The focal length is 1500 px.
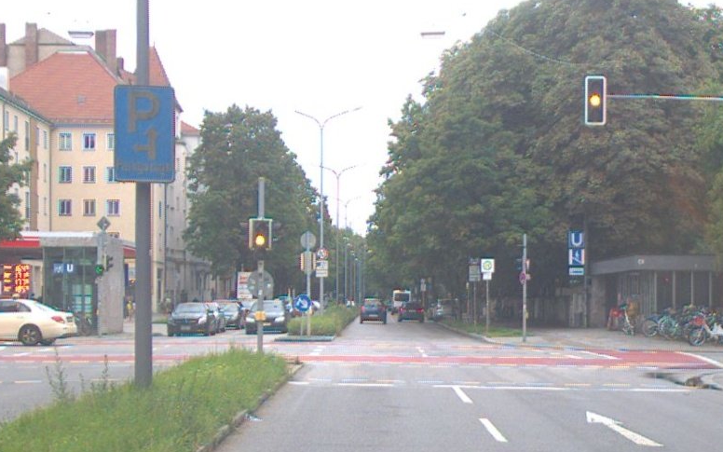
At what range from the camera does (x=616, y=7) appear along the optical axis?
7286cm

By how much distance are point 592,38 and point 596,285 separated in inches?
457

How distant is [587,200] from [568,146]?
4166mm

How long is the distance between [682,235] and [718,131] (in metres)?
19.3

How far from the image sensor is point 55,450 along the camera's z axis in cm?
1129

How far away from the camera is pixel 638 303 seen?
61.1 meters

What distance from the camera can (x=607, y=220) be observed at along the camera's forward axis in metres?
70.5

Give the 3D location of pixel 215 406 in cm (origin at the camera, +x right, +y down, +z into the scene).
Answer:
(-158, 187, 1629)

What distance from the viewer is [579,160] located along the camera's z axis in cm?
7194

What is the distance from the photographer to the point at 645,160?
70.4m

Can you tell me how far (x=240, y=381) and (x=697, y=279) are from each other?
140 feet

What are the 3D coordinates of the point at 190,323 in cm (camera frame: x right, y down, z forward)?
(-730, 401, 6443)

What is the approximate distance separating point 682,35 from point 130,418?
67.2 m

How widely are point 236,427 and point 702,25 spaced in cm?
6309

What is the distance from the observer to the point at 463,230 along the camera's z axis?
2808 inches

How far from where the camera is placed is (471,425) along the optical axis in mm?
18383

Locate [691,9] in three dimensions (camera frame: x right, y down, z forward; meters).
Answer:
(16.26, -10.10, 74.08)

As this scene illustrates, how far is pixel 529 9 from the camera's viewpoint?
78598mm
